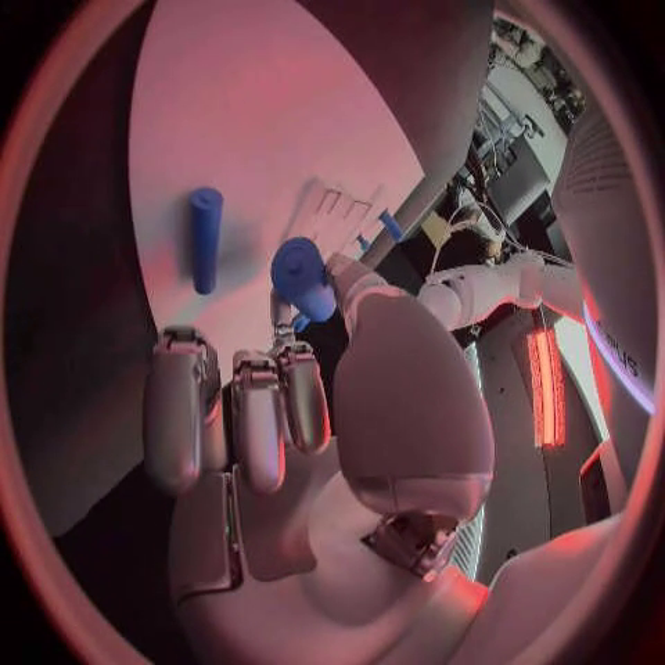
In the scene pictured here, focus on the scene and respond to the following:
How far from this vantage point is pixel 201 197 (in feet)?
0.20

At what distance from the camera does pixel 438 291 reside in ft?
1.11

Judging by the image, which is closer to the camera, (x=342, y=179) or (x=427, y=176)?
(x=342, y=179)

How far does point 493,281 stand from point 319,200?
445 mm

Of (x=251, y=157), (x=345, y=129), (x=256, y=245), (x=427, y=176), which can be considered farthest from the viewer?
(x=427, y=176)

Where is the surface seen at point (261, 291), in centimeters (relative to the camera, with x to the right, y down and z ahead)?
(-7.0, -3.3, 18.2)

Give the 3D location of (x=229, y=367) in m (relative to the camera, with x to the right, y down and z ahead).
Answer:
(-0.157, 0.046, 0.266)

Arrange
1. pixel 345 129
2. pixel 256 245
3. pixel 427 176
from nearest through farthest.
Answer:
pixel 345 129
pixel 256 245
pixel 427 176

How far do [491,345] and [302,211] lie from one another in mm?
3223

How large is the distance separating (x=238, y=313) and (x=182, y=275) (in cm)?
9.1

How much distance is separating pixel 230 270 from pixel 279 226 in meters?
0.04

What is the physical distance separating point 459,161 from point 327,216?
55.6cm

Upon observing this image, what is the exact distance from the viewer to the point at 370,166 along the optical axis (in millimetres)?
150

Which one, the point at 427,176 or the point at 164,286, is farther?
the point at 427,176

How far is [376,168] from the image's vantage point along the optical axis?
0.16m

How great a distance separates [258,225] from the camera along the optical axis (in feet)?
0.37

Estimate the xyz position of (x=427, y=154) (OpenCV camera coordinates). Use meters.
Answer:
(0.150, -0.216, 0.212)

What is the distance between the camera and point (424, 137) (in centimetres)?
16.9

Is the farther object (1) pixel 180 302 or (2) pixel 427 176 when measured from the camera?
(2) pixel 427 176

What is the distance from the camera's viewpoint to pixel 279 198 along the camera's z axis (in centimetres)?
10.8

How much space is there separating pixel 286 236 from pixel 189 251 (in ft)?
0.27

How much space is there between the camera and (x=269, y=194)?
99 mm

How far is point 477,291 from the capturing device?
0.33m
